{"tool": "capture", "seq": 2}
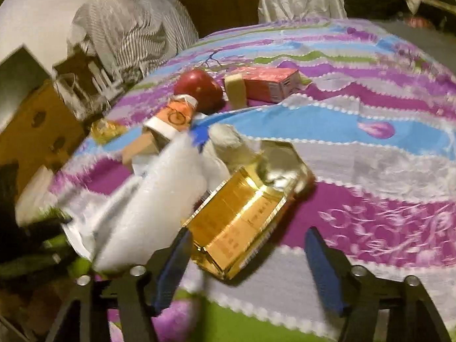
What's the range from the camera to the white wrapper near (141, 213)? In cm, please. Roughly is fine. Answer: 12
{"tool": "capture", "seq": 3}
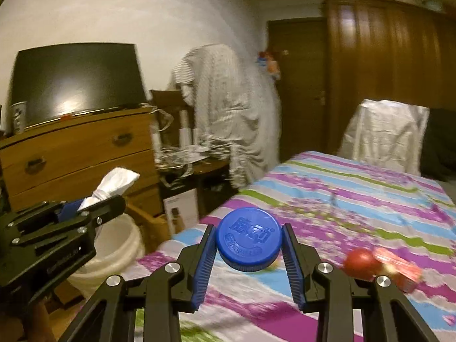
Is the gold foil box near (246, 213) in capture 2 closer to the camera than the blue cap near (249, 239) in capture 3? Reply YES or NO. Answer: NO
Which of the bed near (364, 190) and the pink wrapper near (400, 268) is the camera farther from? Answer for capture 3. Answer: bed
